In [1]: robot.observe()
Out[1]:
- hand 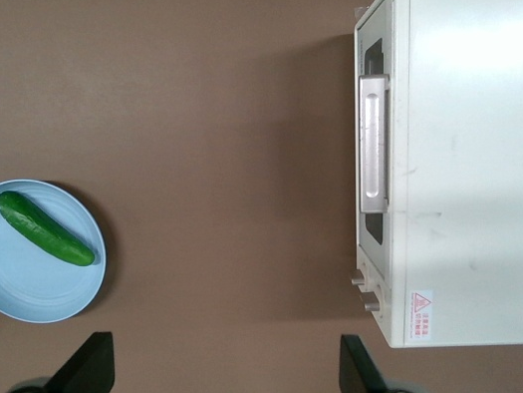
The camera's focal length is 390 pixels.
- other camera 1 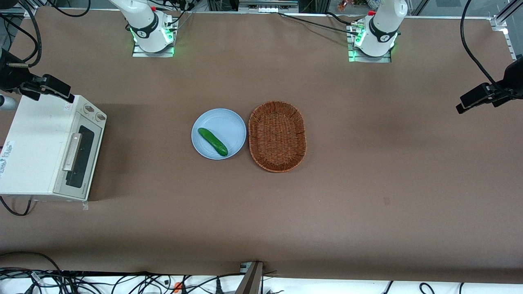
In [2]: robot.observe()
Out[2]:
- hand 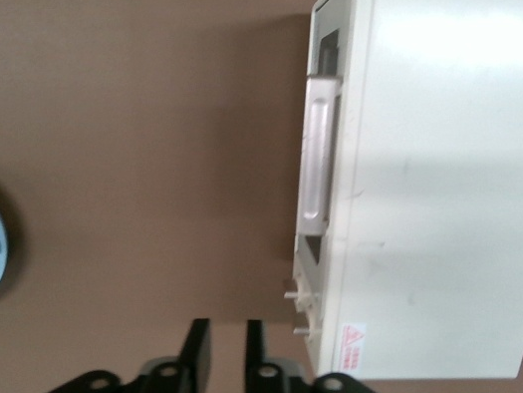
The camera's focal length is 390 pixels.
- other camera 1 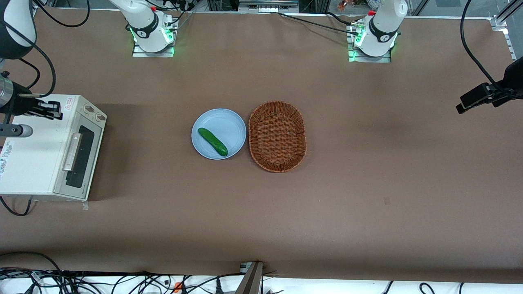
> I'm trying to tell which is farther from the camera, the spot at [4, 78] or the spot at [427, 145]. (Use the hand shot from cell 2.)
the spot at [4, 78]
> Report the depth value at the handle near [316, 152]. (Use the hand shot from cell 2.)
32.5cm
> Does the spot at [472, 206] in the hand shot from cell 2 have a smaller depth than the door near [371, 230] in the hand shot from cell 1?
yes
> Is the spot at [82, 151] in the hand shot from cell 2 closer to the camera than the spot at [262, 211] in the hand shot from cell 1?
yes
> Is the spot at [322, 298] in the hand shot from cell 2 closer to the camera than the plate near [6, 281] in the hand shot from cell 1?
yes
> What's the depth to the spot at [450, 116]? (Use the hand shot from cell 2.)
30.1cm
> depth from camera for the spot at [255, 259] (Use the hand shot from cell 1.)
59.0cm
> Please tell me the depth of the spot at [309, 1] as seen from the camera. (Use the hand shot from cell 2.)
46.2cm
